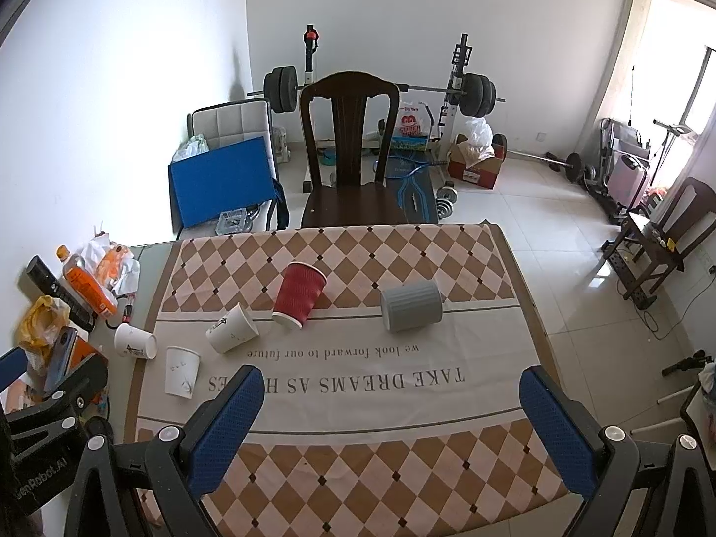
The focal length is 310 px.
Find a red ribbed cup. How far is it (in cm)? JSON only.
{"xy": [304, 282], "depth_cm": 56.7}
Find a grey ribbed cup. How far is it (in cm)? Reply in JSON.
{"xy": [412, 304], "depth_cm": 55.1}
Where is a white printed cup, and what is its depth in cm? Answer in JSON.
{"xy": [180, 360], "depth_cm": 44.8}
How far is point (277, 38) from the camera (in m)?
1.56
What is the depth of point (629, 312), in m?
1.60
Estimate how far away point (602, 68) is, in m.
1.75
